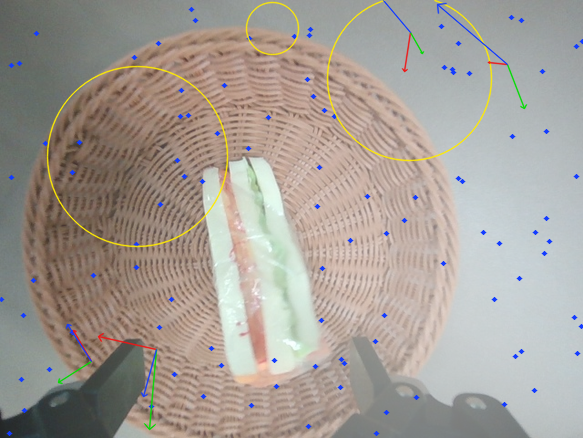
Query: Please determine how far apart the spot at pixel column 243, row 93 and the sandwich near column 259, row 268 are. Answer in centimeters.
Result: 13.0 centimetres
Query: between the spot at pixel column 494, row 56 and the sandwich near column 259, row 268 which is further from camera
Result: the spot at pixel column 494, row 56
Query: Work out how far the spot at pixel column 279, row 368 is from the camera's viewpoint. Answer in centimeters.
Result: 16.8 centimetres
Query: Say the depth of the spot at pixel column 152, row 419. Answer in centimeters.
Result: 25.5 centimetres
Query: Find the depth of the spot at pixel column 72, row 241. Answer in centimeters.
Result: 25.3 centimetres
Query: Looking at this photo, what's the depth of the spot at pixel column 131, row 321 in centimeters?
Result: 28.7 centimetres
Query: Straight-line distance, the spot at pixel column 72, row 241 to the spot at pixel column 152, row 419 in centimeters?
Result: 14.1 centimetres
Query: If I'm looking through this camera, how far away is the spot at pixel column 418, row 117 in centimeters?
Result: 26.6 centimetres
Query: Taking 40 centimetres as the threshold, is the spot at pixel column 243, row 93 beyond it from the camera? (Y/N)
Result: N
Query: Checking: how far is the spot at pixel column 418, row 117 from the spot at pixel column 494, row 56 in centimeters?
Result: 6.8 centimetres
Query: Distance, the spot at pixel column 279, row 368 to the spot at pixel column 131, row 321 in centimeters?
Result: 17.3 centimetres
